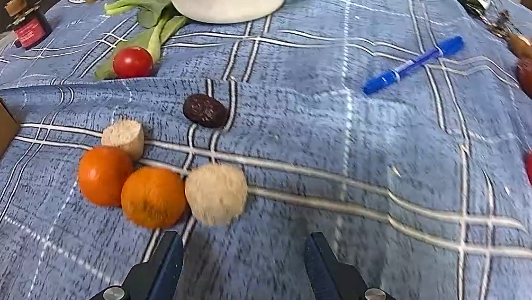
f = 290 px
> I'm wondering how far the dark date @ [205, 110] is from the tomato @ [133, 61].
84 mm
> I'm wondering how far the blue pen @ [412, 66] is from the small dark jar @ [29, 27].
498 mm
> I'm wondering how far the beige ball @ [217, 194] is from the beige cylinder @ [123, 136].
75 mm
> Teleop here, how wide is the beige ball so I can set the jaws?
29 mm
